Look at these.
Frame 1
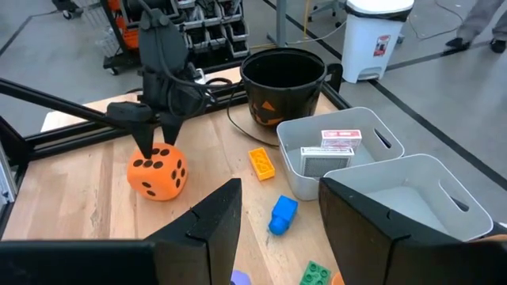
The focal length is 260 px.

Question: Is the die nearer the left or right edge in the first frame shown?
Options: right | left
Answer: left

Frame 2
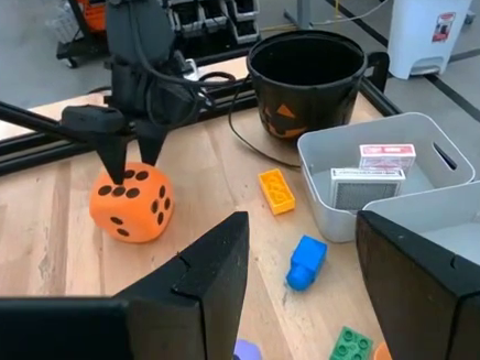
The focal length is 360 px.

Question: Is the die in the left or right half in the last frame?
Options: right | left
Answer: left

